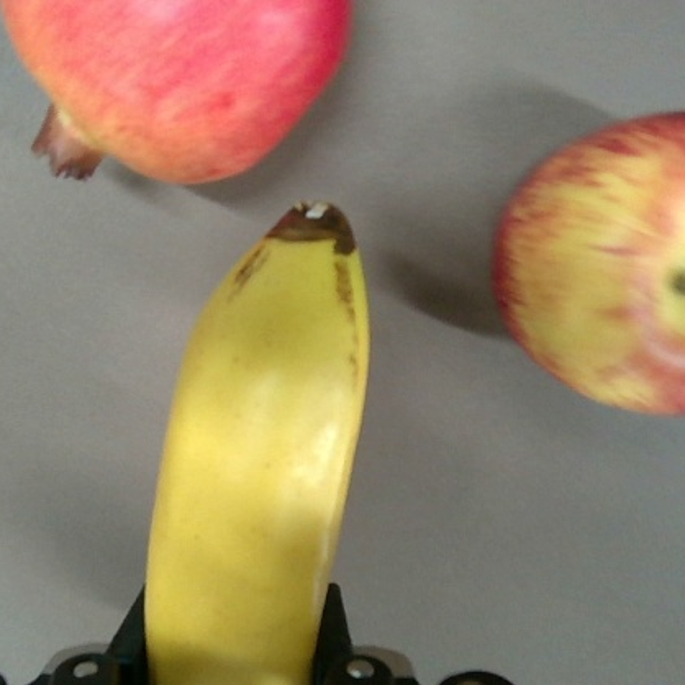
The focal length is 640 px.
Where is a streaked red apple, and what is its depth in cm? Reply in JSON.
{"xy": [646, 266], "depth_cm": 13.7}
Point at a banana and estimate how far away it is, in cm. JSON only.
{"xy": [267, 402], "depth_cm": 10.9}
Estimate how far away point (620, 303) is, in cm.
14.0
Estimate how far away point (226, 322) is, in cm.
11.4
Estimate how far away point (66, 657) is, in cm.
12.1
